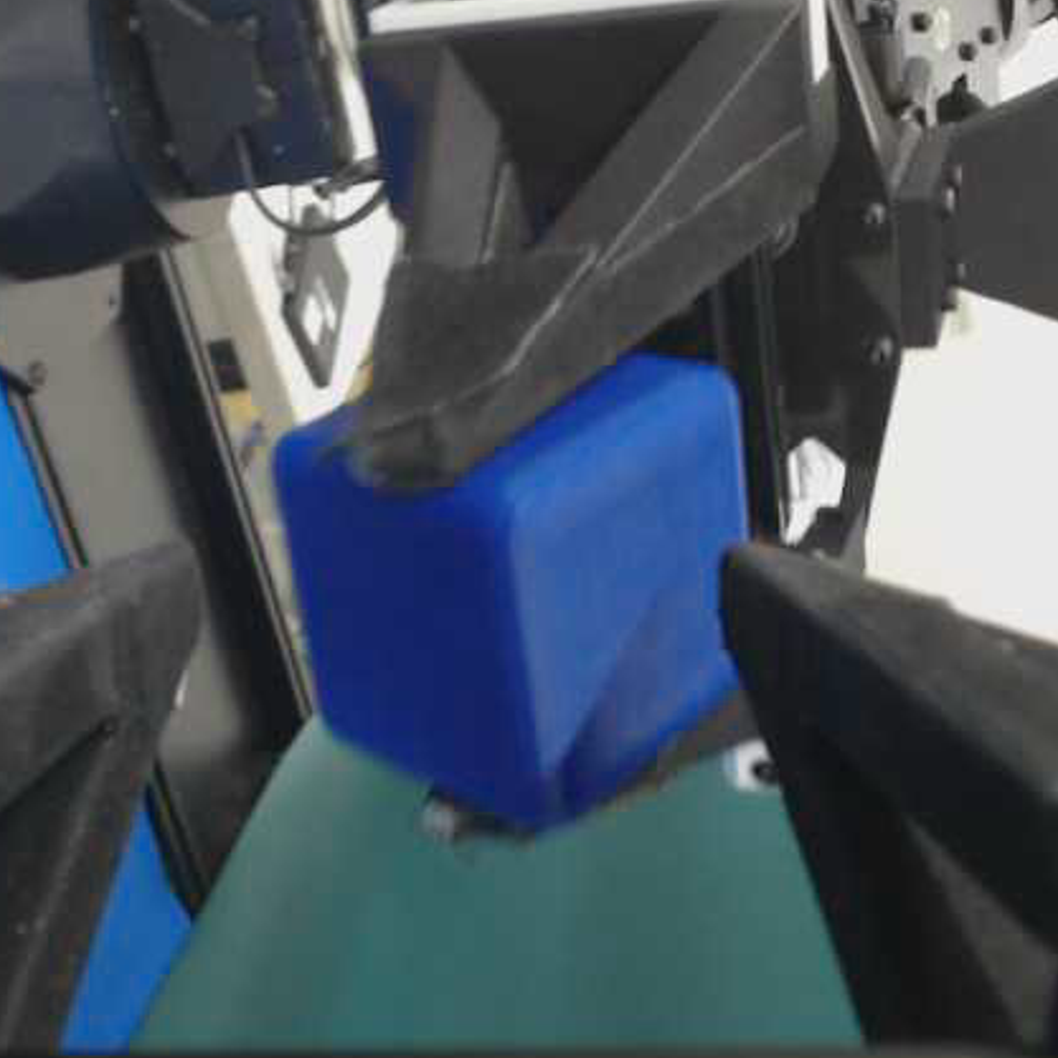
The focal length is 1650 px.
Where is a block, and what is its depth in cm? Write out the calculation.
Location: (518, 579)
Edges: (507, 447), (575, 814)
Size in pixels = √((575 − 507)² + (814 − 447)²) = 373 px
Physical size ≈ 4.1 cm
Depth = focal length × physical size / size in pixels = 1650 × 4.1 / 373 = 18.1 cm
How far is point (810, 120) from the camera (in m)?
0.221
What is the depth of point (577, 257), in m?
0.187
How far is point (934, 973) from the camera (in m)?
0.121
